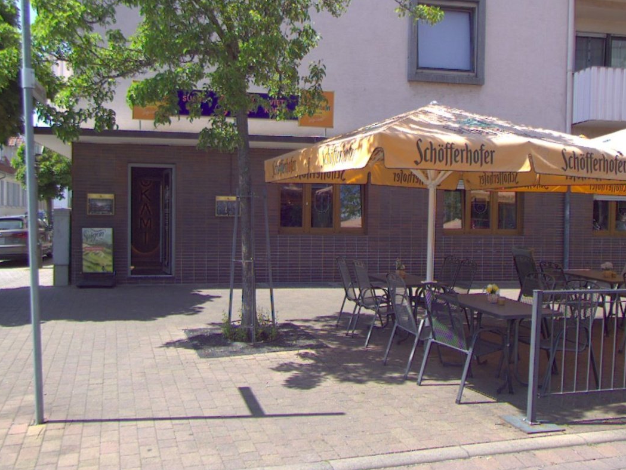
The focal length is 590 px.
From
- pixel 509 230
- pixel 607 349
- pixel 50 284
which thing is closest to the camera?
pixel 607 349

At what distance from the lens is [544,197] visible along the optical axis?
13.7 m

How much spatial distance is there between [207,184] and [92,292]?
3.18 meters

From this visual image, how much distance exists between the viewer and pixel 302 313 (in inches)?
338

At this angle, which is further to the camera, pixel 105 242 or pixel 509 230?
pixel 509 230

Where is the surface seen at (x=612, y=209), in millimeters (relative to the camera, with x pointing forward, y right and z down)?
(14452, 7152, -585)

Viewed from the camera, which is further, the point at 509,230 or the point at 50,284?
the point at 509,230

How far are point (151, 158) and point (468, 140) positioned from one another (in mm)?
8035

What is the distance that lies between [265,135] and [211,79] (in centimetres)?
548

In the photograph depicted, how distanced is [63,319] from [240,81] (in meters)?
3.96

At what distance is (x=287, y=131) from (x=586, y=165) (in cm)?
752

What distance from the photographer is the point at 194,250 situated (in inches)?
468

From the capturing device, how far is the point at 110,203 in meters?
11.4

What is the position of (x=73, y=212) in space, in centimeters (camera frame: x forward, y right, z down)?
(1131, -471, -42)

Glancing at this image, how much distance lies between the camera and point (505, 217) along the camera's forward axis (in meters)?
14.2

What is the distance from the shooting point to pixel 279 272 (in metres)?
12.3

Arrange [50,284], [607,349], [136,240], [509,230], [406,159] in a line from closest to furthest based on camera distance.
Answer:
[406,159] < [607,349] < [50,284] < [509,230] < [136,240]

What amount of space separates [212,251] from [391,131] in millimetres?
7825

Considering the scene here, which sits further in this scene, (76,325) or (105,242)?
(105,242)

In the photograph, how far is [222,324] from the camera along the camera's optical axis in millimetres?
7058

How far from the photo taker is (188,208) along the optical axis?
11816mm

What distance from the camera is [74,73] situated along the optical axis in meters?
7.20

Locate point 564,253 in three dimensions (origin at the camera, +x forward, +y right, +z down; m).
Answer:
(13.95, 5.82, 0.41)
